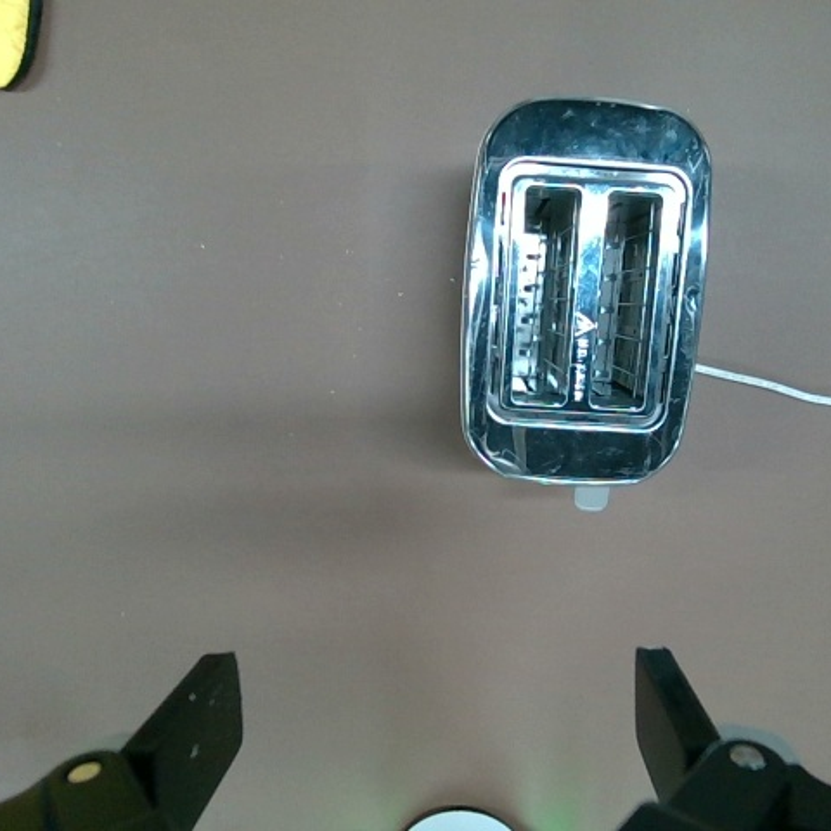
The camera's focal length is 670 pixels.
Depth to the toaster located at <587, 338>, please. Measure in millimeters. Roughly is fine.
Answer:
434 mm.
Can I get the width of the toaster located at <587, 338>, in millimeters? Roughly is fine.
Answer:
153 mm.
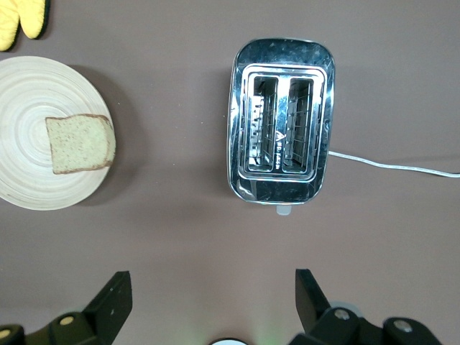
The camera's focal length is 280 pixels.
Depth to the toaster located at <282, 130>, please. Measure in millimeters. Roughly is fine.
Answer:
415 mm.
